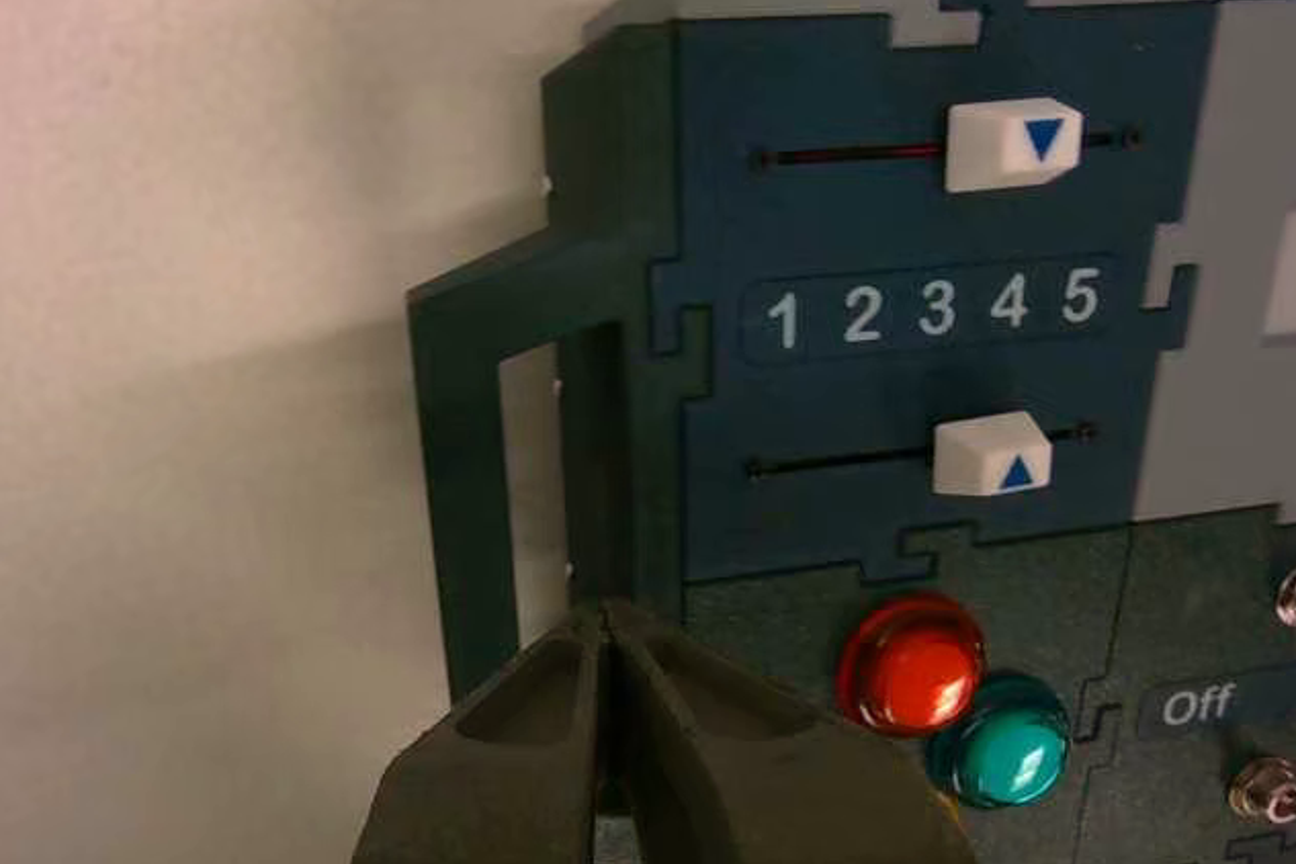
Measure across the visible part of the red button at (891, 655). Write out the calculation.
Real size ~ 2.9 cm
Endpoints: (846, 635), (975, 692)
Apparent size = sqrt((975 - 846)**2 + (692 - 635)**2) = 141 px
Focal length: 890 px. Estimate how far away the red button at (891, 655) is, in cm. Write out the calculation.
Distance = focal length * real size / apparent size = 890 * 2.9 / 141 = 18.3 cm
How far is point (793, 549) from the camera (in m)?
0.18
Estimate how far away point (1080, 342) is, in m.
0.17
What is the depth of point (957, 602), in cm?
18.6
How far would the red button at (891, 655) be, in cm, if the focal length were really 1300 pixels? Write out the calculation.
Distance = focal length * real size / apparent size = 1300 * 2.9 / 141 = 26.7 cm
